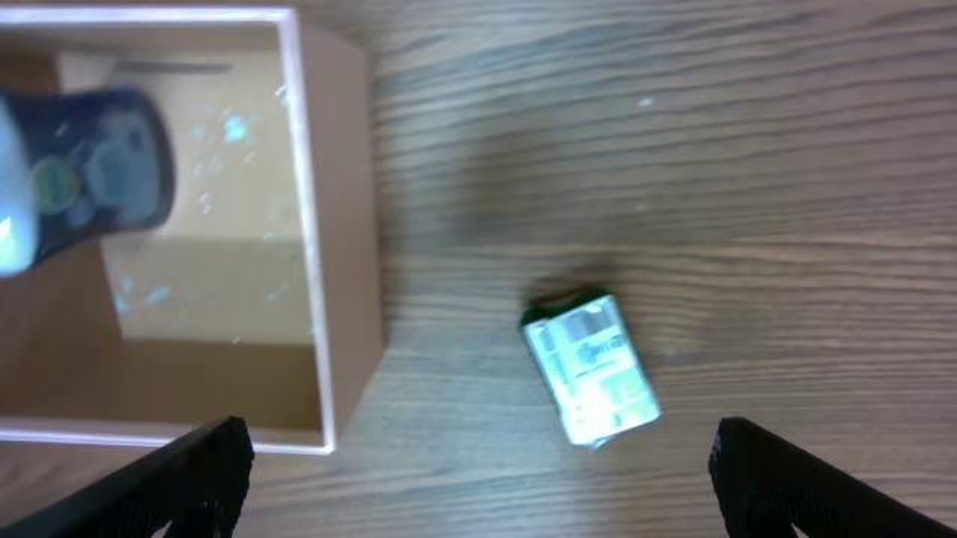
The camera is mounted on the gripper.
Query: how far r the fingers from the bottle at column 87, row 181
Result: Distance is 0.243 meters.
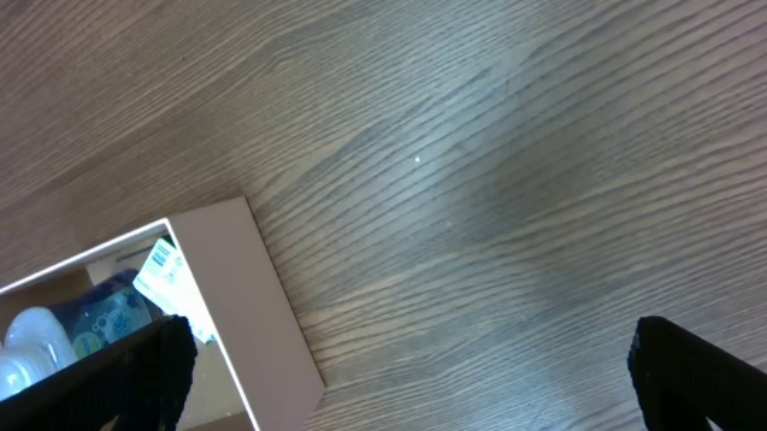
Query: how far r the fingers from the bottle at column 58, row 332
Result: Distance is 0.354 meters.
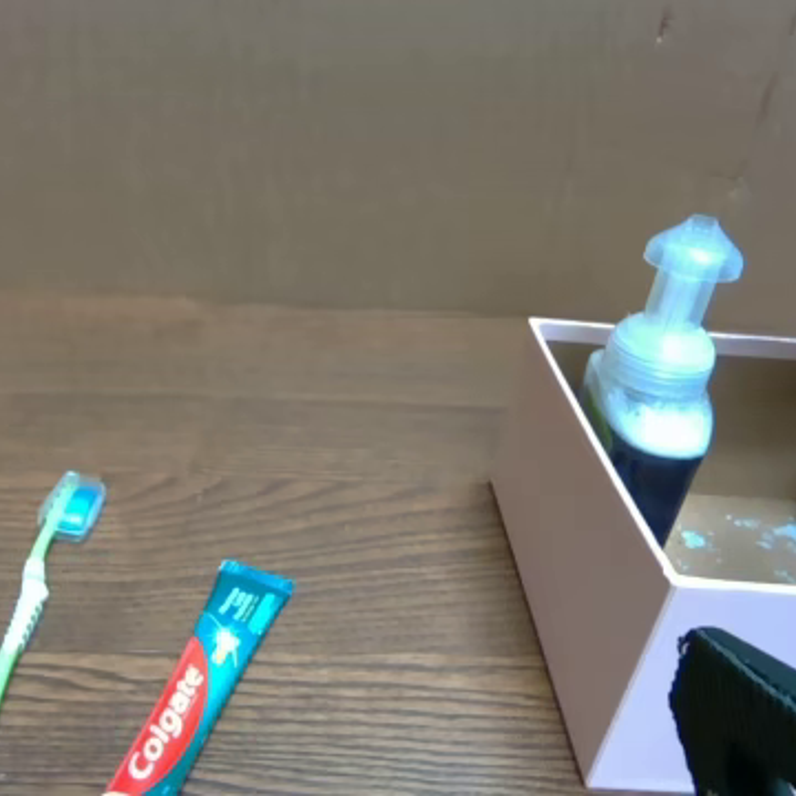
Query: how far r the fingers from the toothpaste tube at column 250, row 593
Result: Distance is 0.228 meters.
